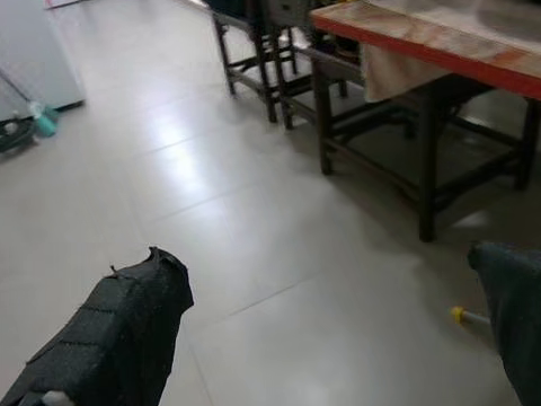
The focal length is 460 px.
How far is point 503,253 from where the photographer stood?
0.092 meters

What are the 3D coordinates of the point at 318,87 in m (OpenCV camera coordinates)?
(0.154, -0.363, 1.489)

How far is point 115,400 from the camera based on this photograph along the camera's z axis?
0.071 m

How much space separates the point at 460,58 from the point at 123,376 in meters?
0.489

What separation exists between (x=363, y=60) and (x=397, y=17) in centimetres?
16.7

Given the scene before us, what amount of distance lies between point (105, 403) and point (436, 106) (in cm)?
107.4

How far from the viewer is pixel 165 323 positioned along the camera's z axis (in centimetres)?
9.0

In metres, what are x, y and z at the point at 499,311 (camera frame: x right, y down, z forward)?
(0.047, 0.022, 0.091)

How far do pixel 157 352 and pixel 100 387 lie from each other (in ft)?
0.066

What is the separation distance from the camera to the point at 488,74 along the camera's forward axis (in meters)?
0.445

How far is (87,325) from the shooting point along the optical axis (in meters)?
0.073

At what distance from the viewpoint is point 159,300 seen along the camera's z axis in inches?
3.44

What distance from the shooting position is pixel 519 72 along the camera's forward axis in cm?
41.4

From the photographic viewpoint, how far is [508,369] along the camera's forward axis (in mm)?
89

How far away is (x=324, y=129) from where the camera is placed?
5.219ft

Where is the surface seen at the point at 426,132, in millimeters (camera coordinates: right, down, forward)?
(367, -164, 1081)

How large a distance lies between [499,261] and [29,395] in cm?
8.5

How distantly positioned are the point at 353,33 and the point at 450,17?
0.127m
